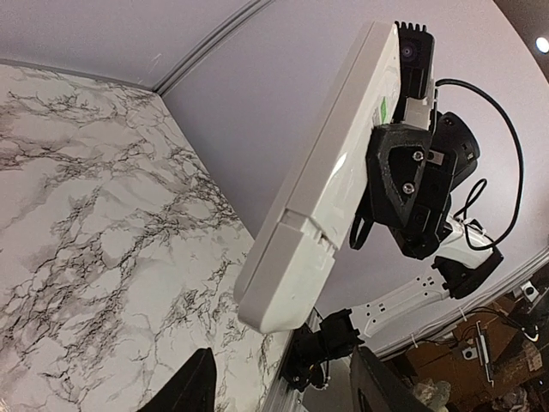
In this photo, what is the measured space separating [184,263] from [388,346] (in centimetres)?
64.9

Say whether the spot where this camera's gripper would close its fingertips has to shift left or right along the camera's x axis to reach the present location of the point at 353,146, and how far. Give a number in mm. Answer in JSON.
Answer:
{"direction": "right", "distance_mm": 26}

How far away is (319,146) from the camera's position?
9.7 centimetres

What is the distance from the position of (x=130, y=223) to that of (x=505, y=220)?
0.866 m

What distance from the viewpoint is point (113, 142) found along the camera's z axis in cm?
46.2

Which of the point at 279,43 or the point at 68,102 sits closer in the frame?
the point at 68,102

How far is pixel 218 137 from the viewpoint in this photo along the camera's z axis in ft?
2.493

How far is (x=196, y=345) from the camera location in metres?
0.378

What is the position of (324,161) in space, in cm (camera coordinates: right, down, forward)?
(1.5, -1.7, 9.5)

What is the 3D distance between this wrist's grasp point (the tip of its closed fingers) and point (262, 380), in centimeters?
42.1

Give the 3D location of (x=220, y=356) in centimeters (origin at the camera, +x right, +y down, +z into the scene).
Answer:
(-9.2, 22.2, 40.2)

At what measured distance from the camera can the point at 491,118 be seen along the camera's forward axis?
1.918 feet

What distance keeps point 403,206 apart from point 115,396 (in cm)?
32.6

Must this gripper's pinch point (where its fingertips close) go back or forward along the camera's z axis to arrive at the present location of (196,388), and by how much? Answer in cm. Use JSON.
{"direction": "back", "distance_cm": 2.1}

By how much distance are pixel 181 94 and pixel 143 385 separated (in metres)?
0.743

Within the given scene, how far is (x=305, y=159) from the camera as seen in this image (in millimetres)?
97

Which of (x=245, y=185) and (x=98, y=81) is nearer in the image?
(x=98, y=81)

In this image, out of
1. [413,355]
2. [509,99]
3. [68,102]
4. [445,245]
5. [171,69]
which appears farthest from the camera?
[413,355]

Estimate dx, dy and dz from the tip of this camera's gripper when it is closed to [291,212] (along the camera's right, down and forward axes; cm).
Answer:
(0.3, -5.3, 0.1)

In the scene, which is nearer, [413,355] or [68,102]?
[68,102]

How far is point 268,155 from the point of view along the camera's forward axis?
0.738 meters

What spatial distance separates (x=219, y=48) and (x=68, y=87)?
0.442 meters

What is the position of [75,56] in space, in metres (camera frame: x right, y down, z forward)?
(-0.421, -0.320, 0.433)

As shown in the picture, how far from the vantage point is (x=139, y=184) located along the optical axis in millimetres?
472

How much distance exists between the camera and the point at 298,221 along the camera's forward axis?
3.65 inches

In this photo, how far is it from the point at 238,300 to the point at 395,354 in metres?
0.850

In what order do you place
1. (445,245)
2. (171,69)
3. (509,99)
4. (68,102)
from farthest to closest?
(171,69) → (509,99) → (68,102) → (445,245)
